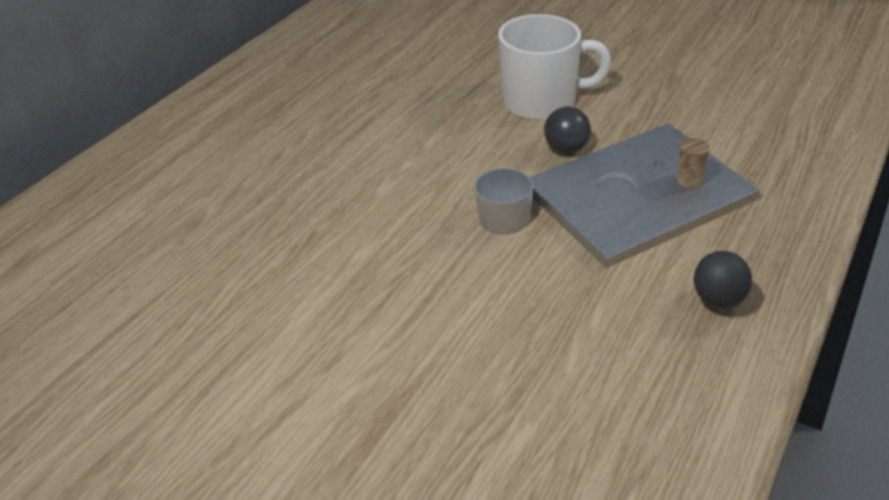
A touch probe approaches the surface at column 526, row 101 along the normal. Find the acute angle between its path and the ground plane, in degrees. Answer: 3°.
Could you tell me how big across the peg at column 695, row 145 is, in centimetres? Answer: 2.4 cm.
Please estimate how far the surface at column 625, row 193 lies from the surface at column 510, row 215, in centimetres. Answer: 10.9 cm.
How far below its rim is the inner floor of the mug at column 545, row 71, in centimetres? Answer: 6.3 cm.
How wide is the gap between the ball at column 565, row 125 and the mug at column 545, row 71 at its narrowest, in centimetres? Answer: 3.2 cm.
